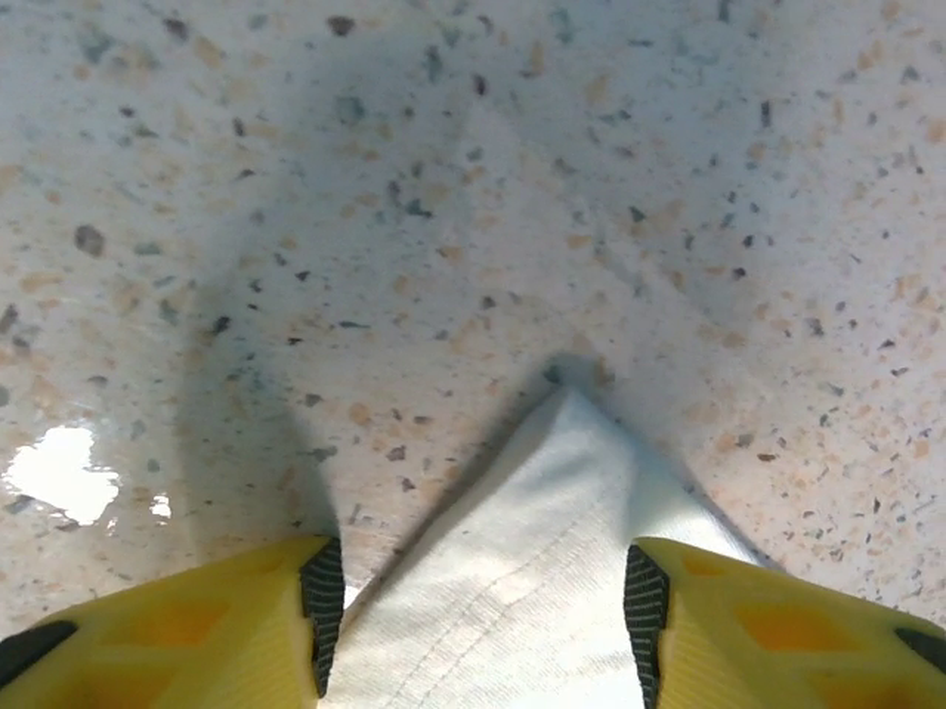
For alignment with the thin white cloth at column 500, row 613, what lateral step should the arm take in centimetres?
Looks like 0.4 centimetres right.
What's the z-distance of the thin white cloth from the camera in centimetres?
Roughly 10.3 centimetres.
